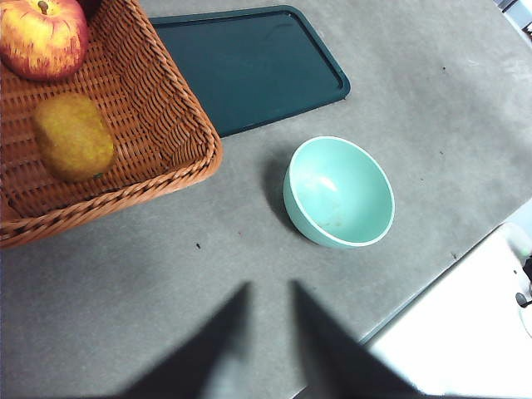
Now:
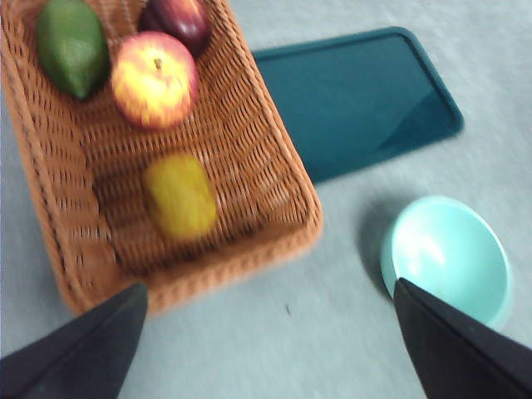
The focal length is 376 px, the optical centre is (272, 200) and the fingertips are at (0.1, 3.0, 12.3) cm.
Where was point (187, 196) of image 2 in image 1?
[80, 129]
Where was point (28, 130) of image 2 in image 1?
out of view
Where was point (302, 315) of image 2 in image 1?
[212, 249]
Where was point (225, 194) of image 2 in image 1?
[126, 142]
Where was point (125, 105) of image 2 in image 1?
[9, 48]
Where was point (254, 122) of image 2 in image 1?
[150, 71]
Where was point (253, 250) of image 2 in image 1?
[154, 179]
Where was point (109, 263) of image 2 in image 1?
[1, 205]
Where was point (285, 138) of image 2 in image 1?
[181, 83]
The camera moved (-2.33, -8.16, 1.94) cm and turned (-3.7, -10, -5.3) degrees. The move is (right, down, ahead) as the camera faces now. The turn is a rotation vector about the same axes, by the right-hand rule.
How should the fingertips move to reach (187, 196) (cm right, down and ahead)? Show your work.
Same point in image 1: (80, 129)
Lens distortion: small
Corrected for the turn = (80, 129) rotated by (3.7, 10, 5.3) degrees = (162, 96)
Disparity in y = 96 − 196 = -100 px
Pixels from centre = 96 − 200 = -104 px
Depth = (focal length × move down − pixels from centre × move ahead) ÷ disparity = (376 × (-8.16) − (-104) × 1.94) ÷ (-100) = (-3068.16 − (-201.76)) ÷ (-100) = -2866.4 ÷ (-100) = 28.7 cm
Right of the camera = (x − centre x) × depth ÷ focal length = (187 − 272) × 28.7 ÷ 376 = -6.5 cm
Down from the camera = (y − centre y) × depth ÷ focal length = (196 − 200) × 28.7 ÷ 376 = -0.3 cm
From the fingertips = (right, down, depth) − fingertips = (-6.5, -0.3, 28.7) − (0.1, 3.0, 12.3) = (-6.6, -3.3, 16.4) cm
Between the fingers? no
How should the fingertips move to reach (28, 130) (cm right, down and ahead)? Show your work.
Same point in image 1: out of view, so can't triangulate
Depth by eye ≈ 27.0 cm
Right of the camera = (x − centre x) × depth ÷ focal length = (28 − 272) × 27.0 ÷ 376 = -17.5 cm
Down from the camera = (y − centre y) × depth ÷ focal length = (130 − 200) × 27.0 ÷ 376 = -5.0 cm
From the fingertips = (right, down, depth) − fingertips = (-17.5, -5.0, 27.0) − (0.1, 3.0, 12.3) = (-17.6, -8.0, 14.7) cm
Between the fingers? no
